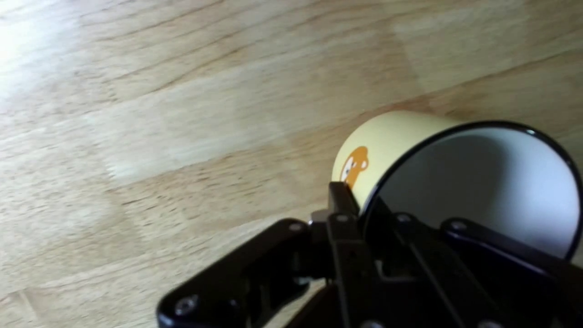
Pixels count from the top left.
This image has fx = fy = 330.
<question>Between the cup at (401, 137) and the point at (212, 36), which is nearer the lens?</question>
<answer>cup at (401, 137)</answer>
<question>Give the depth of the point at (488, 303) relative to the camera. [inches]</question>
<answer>3.0</answer>
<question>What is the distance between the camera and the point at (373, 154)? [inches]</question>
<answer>6.0</answer>
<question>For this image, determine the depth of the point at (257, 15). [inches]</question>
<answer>7.7</answer>
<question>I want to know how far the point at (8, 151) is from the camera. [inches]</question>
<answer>8.4</answer>
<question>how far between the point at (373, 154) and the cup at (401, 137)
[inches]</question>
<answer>0.6</answer>
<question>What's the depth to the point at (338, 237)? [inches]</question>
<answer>4.5</answer>
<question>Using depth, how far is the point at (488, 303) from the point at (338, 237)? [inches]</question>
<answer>1.9</answer>
